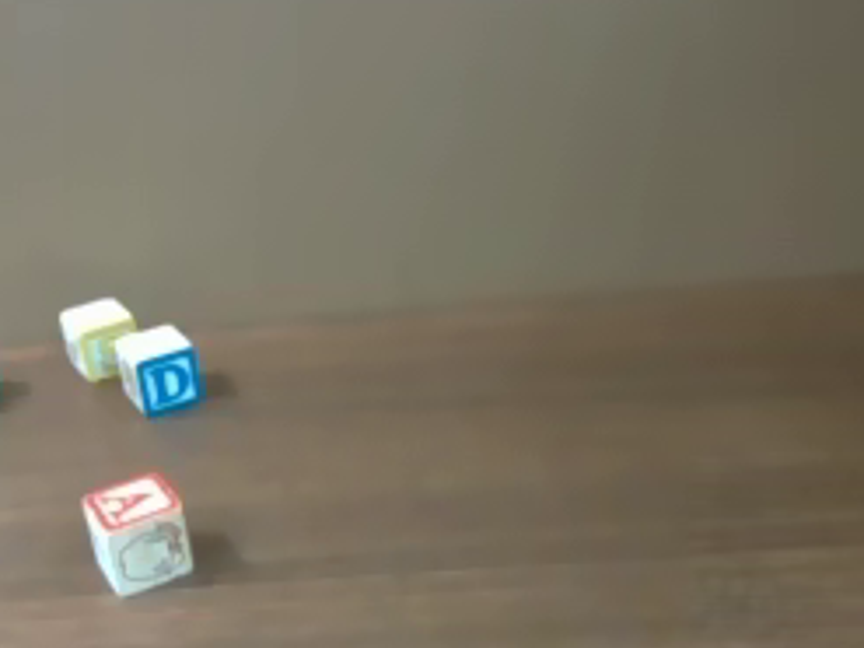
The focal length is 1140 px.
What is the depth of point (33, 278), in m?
0.61
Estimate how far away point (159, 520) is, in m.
0.42
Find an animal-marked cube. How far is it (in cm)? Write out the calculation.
Pixel: (134, 513)
Edge pixels: (124, 485), (154, 582)
Size in pixels = sqrt((154 - 124)^2 + (582 - 485)^2) = 102 px
Physical size: about 3.8 cm
Depth = focal length * physical size / size in pixels = 1140 * 3.8 / 102 = 42.5 cm
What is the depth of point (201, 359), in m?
0.60
